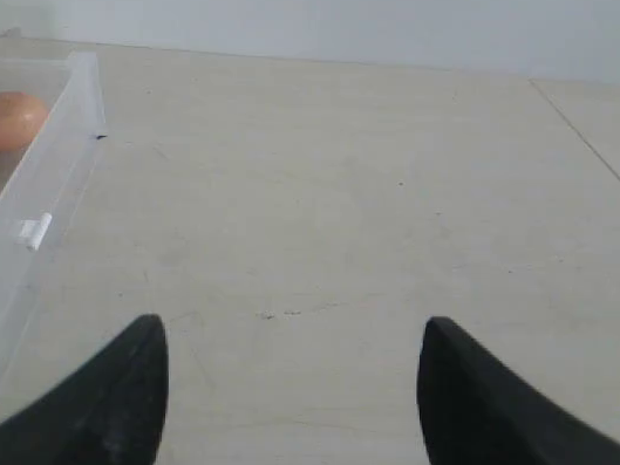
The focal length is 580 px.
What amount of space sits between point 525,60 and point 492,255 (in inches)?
14.31

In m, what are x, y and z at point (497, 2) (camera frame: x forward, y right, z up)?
(0.628, 0.205, 0.252)

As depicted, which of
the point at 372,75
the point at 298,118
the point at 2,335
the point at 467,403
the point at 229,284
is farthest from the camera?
the point at 372,75

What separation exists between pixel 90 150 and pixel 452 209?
0.289 meters

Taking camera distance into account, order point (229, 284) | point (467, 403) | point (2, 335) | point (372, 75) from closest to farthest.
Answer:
point (467, 403)
point (2, 335)
point (229, 284)
point (372, 75)

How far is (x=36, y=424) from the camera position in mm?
77

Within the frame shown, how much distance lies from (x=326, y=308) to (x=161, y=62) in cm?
36.9

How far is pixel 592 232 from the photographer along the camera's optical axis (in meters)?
0.453

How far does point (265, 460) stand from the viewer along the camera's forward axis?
277mm

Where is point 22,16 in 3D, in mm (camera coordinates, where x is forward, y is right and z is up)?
(597, -302, 227)

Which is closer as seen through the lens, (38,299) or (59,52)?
(38,299)

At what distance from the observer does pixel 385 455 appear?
0.287 m

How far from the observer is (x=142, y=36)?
2.035 feet

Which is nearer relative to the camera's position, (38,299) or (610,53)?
(38,299)

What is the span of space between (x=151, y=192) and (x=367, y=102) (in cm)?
26.1

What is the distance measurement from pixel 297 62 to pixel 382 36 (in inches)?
3.96

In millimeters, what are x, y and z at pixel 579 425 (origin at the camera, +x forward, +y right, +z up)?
(82, 37, -26)

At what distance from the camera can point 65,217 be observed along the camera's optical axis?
0.387 meters

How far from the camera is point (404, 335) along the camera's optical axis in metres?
0.347

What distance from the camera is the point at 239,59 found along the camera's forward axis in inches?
24.80

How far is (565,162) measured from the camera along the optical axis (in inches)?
21.11

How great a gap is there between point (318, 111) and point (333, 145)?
0.062 m
